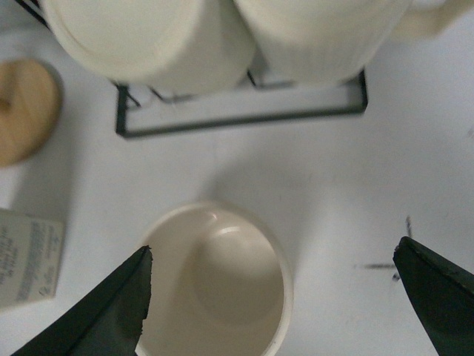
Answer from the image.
Query: Measured from the cup at x=221, y=302, is the white mug at x=176, y=46 up or down in the camera frame?
[1] up [2] down
Result: 1
Query: Tell me: does a rightward step of the gripper take it away from the cup at x=221, y=302?
[1] Yes [2] No
Result: 1
Query: In the photo, does the white mug at x=176, y=46 need to be moved right or left to come in line with the stationary gripper?
[1] left [2] right
Result: 2
Query: If the gripper travels 10 cm the way it's pointing, do its fingertips stop short of the point level with the white mug at x=176, y=46?
[1] No [2] Yes
Result: 1
